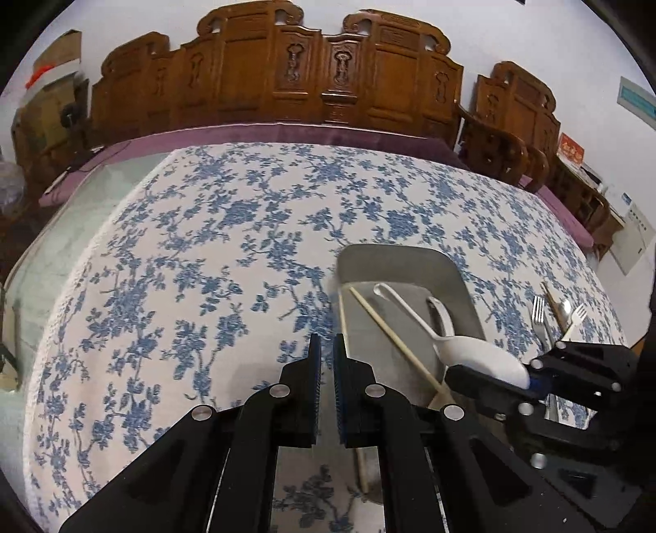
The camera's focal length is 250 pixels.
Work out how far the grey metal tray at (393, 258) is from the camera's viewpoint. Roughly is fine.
That's 9 inches.
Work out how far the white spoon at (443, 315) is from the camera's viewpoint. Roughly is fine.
That's 9 inches.
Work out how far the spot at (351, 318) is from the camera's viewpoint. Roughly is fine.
That's 9 inches.
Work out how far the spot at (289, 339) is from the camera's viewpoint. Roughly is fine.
That's 9 inches.
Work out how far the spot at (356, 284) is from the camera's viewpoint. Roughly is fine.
That's 10 inches.
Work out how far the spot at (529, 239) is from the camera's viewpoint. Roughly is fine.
That's 15 inches.
